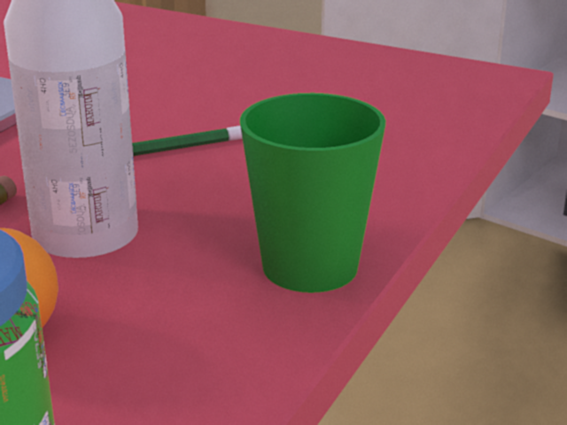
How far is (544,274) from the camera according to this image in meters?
1.767

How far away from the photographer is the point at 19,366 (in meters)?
0.324

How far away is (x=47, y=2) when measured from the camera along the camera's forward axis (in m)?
0.528

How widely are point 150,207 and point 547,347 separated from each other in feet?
3.522

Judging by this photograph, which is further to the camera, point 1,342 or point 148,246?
point 148,246

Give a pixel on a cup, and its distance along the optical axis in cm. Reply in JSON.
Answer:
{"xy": [311, 185], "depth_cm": 51.8}

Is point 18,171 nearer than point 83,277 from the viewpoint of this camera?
No

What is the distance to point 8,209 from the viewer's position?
0.643 metres

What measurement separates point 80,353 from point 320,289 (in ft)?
0.437

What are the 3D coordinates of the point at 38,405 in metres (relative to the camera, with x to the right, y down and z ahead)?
(-0.081, 0.064, 0.340)

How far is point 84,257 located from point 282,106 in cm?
14.3

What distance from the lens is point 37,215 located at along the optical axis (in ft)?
1.927

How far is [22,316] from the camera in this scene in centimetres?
32.7

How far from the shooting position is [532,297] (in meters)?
1.700

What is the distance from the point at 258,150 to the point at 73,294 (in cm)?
13.1

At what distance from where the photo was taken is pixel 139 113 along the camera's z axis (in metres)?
0.778

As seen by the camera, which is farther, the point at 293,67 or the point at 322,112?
the point at 293,67

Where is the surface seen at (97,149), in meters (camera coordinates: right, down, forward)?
(-0.102, -0.035, 0.564)
